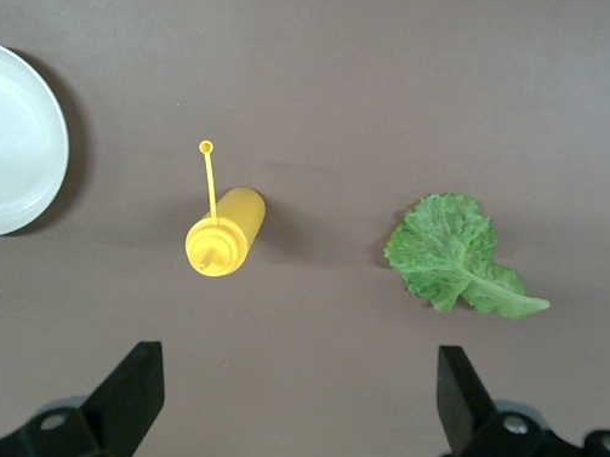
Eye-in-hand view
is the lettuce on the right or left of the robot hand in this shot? Right
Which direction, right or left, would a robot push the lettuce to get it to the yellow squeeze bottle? Left
